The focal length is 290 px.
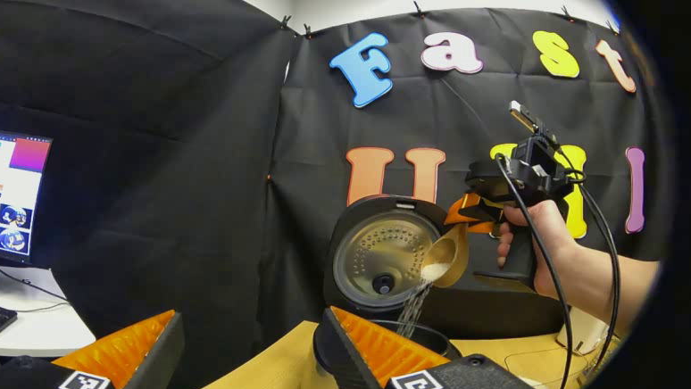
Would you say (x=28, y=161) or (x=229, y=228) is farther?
(x=229, y=228)

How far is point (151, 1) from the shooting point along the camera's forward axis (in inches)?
21.01

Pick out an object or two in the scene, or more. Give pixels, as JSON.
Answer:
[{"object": "white desk", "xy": [29, 322]}, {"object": "wooden spoon", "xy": [447, 258]}]

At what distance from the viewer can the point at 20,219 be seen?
0.224 m

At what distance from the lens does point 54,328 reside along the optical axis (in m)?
0.225

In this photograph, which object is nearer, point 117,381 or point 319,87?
point 117,381

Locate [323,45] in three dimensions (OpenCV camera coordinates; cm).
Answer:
(-4.9, -76.1, 111.9)

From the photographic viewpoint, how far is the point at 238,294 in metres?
0.849

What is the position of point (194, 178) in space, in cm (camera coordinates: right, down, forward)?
(-44.7, -5.5, 75.3)

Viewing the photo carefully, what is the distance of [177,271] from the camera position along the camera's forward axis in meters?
0.692

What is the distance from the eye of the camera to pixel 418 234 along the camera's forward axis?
0.459 metres

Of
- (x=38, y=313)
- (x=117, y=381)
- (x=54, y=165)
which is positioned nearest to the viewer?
(x=117, y=381)

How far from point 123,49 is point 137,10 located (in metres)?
0.178

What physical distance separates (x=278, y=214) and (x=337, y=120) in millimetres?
447

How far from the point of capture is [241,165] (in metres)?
0.908

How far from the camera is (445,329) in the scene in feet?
2.274

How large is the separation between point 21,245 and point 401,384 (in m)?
0.561

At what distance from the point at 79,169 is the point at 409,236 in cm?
76.1
